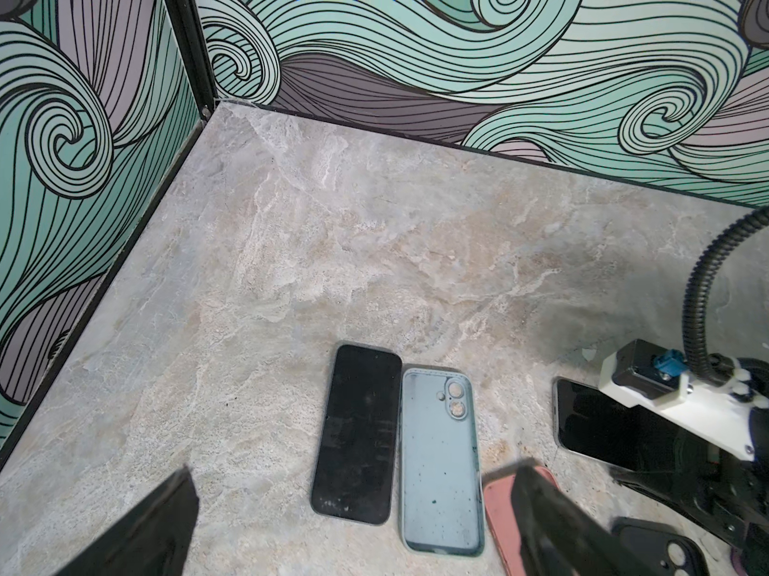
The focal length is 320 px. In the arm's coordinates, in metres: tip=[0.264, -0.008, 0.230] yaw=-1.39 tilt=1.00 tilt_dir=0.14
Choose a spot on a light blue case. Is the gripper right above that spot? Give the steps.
Light blue case: at (440, 461)
Going straight down, the gripper lands at: (328, 496)
Error right in the image ~ 0.105 m
Error up in the image ~ 0.026 m
Image right, in the arm's axes = (cos(yaw), sin(yaw)) = (cos(-1.39), sin(-1.39)) = (0.180, -0.984)
Image up, in the arm's axes = (-sin(yaw), cos(yaw)) = (0.984, 0.180)
Move = error right * image right + error up * image up = 0.105 * (0.180, -0.984) + 0.026 * (0.984, 0.180) = (0.044, -0.099) m
Goal = tip + move = (0.264, -0.008) + (0.044, -0.099) = (0.308, -0.107) m
Length of the move = sqrt(0.044**2 + (-0.099)**2) = 0.108 m
Lined up (within 0.02 m)? 0.108 >= 0.02, so no
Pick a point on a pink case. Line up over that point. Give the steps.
Pink case: at (497, 493)
Going straight down, the gripper lands at: (328, 496)
Error right in the image ~ 0.158 m
Error up in the image ~ 0.002 m
Image right, in the arm's axes = (cos(yaw), sin(yaw)) = (cos(-1.39), sin(-1.39)) = (0.180, -0.984)
Image up, in the arm's axes = (-sin(yaw), cos(yaw)) = (0.984, 0.180)
Move = error right * image right + error up * image up = 0.158 * (0.180, -0.984) + 0.002 * (0.984, 0.180) = (0.030, -0.155) m
Goal = tip + move = (0.264, -0.008) + (0.030, -0.155) = (0.294, -0.163) m
Length of the move = sqrt(0.030**2 + (-0.155)**2) = 0.158 m
Lined up before moving (within 0.02 m)? 0.158 >= 0.02, so no
